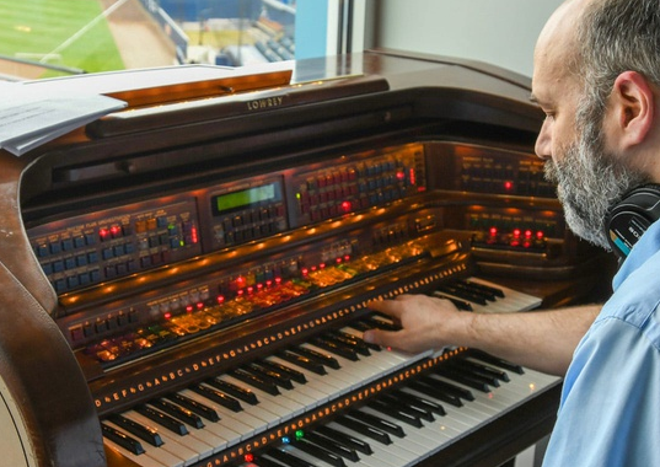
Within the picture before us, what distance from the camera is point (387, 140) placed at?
2322mm

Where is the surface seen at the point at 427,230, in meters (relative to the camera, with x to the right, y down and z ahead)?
(0.22, -0.01, 2.33)

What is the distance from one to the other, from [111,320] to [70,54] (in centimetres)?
104

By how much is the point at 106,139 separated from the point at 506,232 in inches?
40.9

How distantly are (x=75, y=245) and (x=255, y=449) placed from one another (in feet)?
1.42

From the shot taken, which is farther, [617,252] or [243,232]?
[243,232]

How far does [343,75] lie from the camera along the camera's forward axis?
2.33m

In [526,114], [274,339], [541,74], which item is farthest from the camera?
[526,114]

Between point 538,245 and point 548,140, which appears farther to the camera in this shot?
point 538,245

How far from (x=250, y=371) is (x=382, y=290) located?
0.41 metres

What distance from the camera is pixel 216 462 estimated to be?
1.56 metres

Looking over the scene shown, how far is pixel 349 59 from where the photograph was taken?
270 cm

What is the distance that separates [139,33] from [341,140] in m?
0.73

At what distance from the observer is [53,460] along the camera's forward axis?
1.11 meters

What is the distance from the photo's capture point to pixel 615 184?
128 cm

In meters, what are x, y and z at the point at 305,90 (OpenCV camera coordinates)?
(-0.05, -0.28, 2.03)

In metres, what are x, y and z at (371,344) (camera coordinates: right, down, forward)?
(0.08, 0.21, 1.95)

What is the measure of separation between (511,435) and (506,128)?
804mm

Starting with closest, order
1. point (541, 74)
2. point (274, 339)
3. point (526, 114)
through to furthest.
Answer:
point (541, 74) < point (274, 339) < point (526, 114)

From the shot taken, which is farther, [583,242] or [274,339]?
[583,242]

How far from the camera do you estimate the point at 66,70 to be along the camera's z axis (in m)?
2.50

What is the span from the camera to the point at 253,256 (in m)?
1.93

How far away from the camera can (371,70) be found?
98.4 inches
